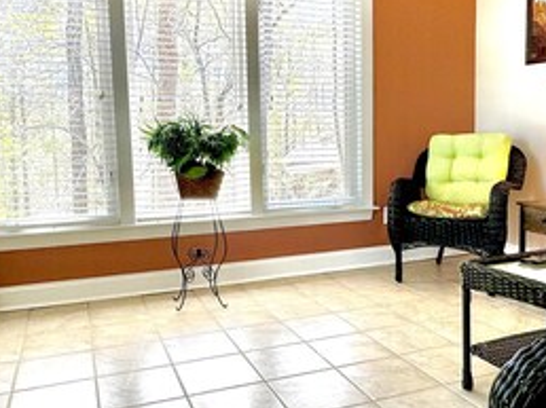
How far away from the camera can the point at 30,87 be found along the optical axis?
298cm

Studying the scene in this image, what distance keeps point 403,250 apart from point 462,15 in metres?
1.75

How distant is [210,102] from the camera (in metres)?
3.31

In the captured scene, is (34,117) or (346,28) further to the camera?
(346,28)

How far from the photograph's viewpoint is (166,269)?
335cm

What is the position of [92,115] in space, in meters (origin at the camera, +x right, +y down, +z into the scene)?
(-1.02, -0.51, 3.10)

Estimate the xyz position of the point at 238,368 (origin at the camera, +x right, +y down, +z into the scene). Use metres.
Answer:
(-0.14, 0.66, 2.22)

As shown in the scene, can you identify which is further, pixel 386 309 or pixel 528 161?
pixel 528 161

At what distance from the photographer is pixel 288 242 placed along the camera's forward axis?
3.62 metres

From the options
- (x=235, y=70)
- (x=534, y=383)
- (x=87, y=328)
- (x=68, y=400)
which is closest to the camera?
(x=534, y=383)

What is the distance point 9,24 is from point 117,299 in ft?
5.32

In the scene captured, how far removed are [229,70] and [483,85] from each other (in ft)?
6.23

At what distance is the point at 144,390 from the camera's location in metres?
2.07

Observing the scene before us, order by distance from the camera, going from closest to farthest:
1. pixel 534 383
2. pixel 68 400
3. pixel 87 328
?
pixel 534 383
pixel 68 400
pixel 87 328

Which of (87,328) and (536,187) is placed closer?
(87,328)

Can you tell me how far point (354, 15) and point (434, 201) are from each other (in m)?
1.34

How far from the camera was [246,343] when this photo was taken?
249 cm

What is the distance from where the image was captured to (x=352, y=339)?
2.49m

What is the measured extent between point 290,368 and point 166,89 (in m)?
1.81

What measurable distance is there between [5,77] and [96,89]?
46cm

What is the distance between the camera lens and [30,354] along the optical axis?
2.45 meters

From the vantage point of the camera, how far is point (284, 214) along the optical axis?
11.7 ft

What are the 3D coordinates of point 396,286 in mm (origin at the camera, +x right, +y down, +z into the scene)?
(758, 500, 3350)
